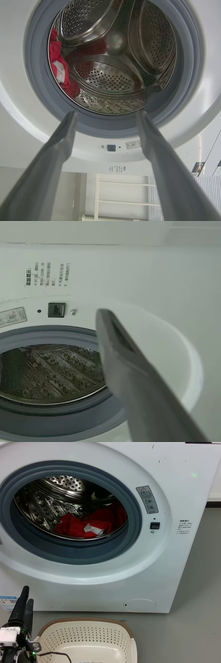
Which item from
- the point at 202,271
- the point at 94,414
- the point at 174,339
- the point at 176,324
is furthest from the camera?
the point at 94,414

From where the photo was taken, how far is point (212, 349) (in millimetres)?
419

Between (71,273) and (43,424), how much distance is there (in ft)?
1.387

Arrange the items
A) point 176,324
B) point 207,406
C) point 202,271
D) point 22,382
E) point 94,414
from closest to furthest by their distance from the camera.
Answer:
point 202,271
point 176,324
point 207,406
point 94,414
point 22,382

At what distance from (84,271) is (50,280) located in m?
0.038

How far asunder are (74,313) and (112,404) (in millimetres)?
290

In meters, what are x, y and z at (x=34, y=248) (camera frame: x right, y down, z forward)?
(-0.074, -0.083, 0.249)

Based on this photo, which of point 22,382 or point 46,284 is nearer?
point 46,284

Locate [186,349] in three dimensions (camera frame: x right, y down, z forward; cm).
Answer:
(10.5, 2.5, 42.9)

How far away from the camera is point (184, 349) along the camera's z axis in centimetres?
43.1

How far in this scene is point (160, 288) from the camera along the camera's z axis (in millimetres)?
321

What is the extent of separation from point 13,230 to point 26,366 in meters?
0.503

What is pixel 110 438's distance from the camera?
61.0cm

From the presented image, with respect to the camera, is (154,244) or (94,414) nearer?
(154,244)

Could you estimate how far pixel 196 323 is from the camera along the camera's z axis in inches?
14.78

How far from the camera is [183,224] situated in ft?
1.138

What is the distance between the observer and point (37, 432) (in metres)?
0.569

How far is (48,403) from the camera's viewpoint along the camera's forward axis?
2.103ft

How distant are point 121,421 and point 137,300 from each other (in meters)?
0.319

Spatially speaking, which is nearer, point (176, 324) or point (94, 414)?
point (176, 324)

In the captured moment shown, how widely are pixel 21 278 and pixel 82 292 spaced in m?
0.071

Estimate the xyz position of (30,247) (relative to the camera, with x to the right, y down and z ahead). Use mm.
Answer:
(-78, -83, 247)

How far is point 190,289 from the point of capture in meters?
0.334
